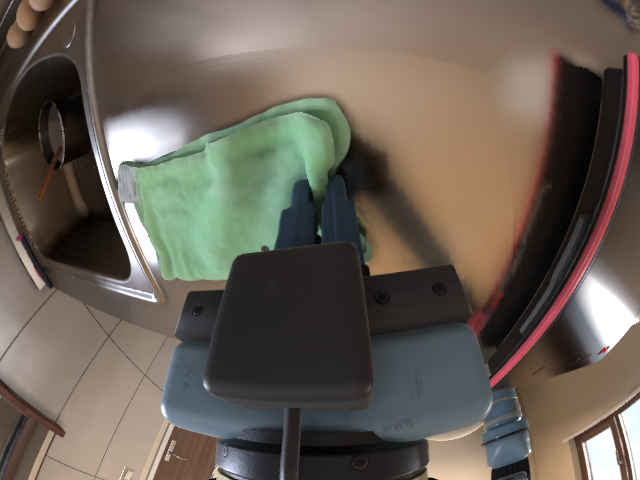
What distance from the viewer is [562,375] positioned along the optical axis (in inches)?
46.30

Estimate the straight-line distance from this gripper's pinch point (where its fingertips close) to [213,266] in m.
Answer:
0.106

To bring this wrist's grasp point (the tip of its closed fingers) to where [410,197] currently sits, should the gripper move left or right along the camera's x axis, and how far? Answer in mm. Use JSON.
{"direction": "right", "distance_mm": 60}

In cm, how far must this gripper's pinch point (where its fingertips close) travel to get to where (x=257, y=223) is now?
5.0

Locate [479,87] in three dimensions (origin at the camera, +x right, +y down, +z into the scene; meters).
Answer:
(0.097, -0.093, 0.108)

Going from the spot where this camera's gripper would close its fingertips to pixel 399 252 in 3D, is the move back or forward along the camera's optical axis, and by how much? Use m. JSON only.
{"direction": "forward", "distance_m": 0.024}

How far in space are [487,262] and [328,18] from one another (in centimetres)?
21.2

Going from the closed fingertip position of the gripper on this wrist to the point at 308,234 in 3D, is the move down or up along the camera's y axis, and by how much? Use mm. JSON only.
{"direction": "down", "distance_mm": 26}

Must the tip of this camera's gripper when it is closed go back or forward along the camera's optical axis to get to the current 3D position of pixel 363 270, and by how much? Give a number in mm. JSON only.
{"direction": "back", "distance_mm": 69}

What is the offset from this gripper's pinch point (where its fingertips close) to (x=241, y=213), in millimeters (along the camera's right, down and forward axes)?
(-53, 11, 3)

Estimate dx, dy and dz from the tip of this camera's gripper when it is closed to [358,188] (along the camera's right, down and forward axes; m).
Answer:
(0.024, -0.005, 0.002)

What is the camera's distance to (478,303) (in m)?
0.197

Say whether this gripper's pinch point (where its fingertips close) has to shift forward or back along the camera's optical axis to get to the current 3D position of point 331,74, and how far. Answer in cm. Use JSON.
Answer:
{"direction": "back", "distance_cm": 3.5}

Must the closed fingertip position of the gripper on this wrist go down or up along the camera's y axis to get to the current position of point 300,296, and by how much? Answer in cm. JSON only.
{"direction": "down", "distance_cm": 3.9}

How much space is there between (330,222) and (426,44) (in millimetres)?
120

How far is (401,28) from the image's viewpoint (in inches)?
3.88

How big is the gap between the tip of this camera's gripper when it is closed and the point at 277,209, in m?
0.031

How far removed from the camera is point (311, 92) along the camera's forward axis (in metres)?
0.128

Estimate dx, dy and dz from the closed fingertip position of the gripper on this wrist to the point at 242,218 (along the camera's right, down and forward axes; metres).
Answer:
(-0.054, 0.014, 0.006)

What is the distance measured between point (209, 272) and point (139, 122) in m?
0.143
